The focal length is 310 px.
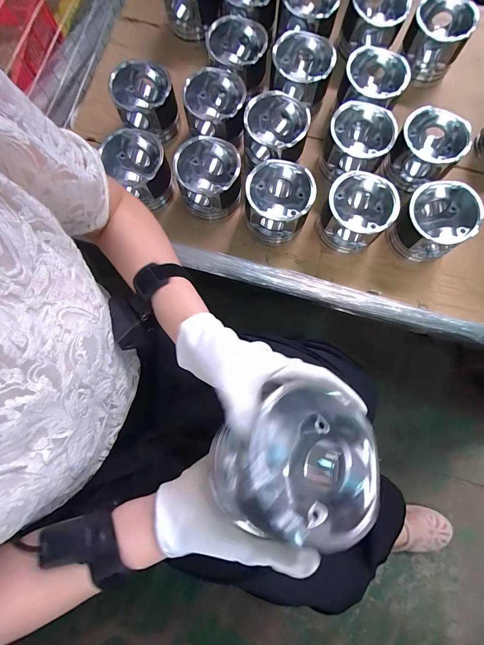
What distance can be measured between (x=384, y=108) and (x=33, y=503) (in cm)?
72.8

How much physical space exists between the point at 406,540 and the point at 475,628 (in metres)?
0.292

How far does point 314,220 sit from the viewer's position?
60.1 centimetres

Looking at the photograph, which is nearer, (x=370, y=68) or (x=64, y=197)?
(x=64, y=197)

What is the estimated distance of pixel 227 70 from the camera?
0.565 metres

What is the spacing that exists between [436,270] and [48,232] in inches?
24.31

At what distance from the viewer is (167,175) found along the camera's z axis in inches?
24.55

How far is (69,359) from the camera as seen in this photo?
0.255 meters

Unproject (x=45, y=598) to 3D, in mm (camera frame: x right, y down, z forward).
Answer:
(-180, 253, 285)

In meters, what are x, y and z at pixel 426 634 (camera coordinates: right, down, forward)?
(0.420, 0.711, 0.712)

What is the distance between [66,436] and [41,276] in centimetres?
13.4

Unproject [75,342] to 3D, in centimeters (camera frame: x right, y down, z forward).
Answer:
(-13.8, 1.7, 26.0)

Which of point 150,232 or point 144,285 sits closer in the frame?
point 144,285

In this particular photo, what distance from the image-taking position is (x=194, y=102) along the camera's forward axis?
0.606 meters

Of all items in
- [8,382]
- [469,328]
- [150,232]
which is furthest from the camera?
[469,328]

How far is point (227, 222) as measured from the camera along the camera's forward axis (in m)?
0.620

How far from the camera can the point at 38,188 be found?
0.244m

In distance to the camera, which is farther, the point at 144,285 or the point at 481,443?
the point at 481,443

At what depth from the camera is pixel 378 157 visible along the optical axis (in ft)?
1.726

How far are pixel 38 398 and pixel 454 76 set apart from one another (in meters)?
0.916

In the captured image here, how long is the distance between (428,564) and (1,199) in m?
1.026

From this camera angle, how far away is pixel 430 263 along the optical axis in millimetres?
586

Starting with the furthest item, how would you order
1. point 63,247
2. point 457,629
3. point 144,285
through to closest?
point 457,629 → point 144,285 → point 63,247
